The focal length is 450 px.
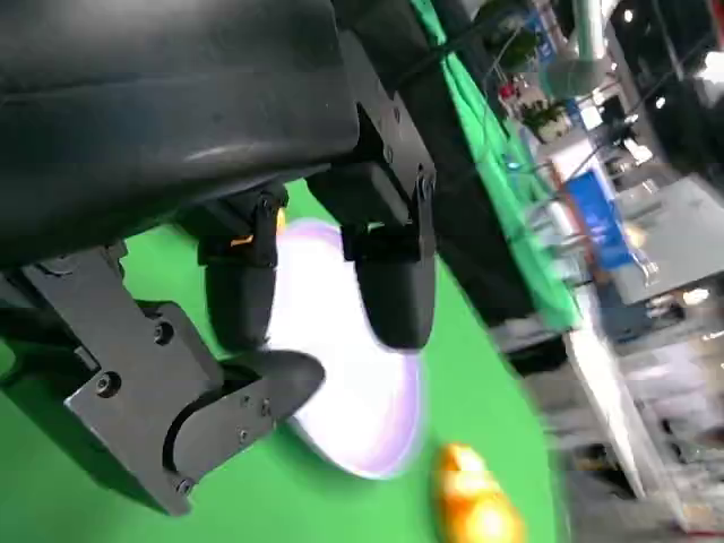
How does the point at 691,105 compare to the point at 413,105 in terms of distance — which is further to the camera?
the point at 691,105

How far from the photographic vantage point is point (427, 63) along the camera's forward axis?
783 mm

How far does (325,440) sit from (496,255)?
2.439ft

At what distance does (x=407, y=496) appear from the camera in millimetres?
364

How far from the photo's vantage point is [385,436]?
0.354 meters

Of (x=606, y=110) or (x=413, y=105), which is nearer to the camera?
(x=413, y=105)

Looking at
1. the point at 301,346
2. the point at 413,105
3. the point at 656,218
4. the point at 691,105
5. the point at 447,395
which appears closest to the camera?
the point at 301,346

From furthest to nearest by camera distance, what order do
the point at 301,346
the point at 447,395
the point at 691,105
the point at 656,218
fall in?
the point at 691,105, the point at 656,218, the point at 447,395, the point at 301,346

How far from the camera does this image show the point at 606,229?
0.934 meters

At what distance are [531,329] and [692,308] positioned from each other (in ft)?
8.604

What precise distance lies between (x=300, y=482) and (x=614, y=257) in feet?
3.012

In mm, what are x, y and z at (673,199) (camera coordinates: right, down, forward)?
(956, -231, 1379)

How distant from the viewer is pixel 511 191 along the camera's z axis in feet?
2.983

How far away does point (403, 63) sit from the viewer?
81.8cm

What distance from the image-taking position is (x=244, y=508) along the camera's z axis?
0.235m

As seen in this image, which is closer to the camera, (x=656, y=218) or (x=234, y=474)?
(x=234, y=474)

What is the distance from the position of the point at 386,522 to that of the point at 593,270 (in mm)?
877

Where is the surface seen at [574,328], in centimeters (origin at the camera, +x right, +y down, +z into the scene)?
(46.7, 12.6, 100.7)

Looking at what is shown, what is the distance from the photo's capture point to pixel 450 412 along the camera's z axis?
0.495 m

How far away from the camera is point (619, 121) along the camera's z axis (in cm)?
453.9

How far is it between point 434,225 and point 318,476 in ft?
2.430

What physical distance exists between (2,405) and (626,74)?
5.470 meters

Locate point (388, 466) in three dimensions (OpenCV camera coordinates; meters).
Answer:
(0.015, 0.139, 0.319)
